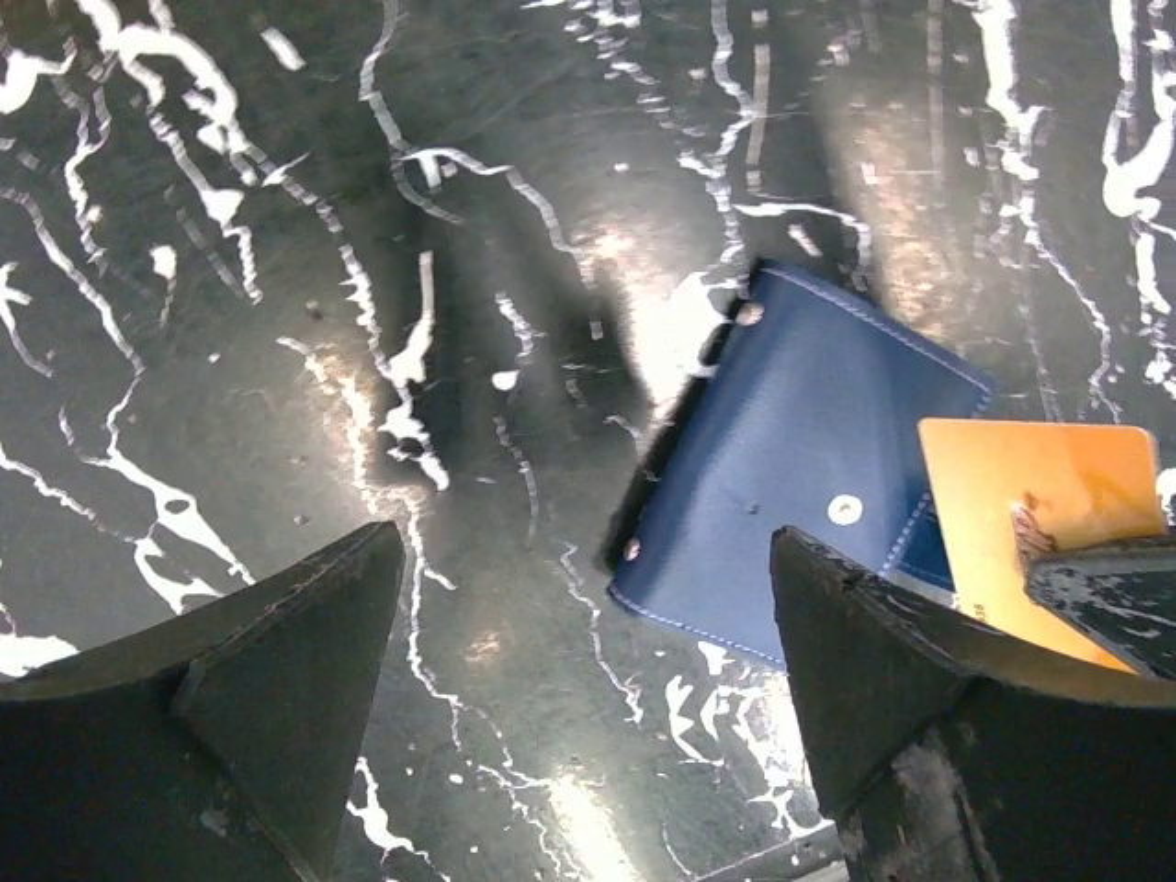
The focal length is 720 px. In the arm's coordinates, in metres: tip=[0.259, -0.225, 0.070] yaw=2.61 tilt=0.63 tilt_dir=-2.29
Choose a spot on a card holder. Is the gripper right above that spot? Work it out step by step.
Card holder: at (802, 430)
Going straight down, the gripper lands at: (556, 463)
Offset right in the image ≈ 0.065 m
Offset up in the image ≈ 0.013 m
Image right, in the arm's axes = (cos(yaw), sin(yaw)) = (cos(2.61), sin(2.61)) = (-0.862, 0.507)
Image up, in the arm's axes = (-sin(yaw), cos(yaw)) = (-0.507, -0.862)
Move = offset right × image right + offset up × image up = 0.065 × (-0.862, 0.507) + 0.013 × (-0.507, -0.862) = (-0.063, 0.022) m
Target = tip + move = (0.259, -0.225) + (-0.063, 0.022) = (0.196, -0.203) m
Length of the move = √((-0.063)² + 0.022²) = 0.067 m
Lined up (within 0.02 m)? 0.067 ≥ 0.02, so no
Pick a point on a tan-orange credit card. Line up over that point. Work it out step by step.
Tan-orange credit card: at (1022, 491)
Going straight down, the gripper lands at: (556, 463)
Offset right in the image ≈ 0.106 m
Offset up in the image ≈ 0.005 m (as if seen from straight overhead; perspective puts the point's pixel below the landing spot)
Image right, in the arm's axes = (cos(yaw), sin(yaw)) = (cos(2.61), sin(2.61)) = (-0.862, 0.507)
Image up, in the arm's axes = (-sin(yaw), cos(yaw)) = (-0.507, -0.862)
Move = offset right × image right + offset up × image up = 0.106 × (-0.862, 0.507) + 0.005 × (-0.507, -0.862) = (-0.094, 0.049) m
Target = tip + move = (0.259, -0.225) + (-0.094, 0.049) = (0.165, -0.176) m
Length of the move = √((-0.094)² + 0.049²) = 0.106 m
Lined up before the move (within 0.02 m)? 0.106 ≥ 0.02, so no
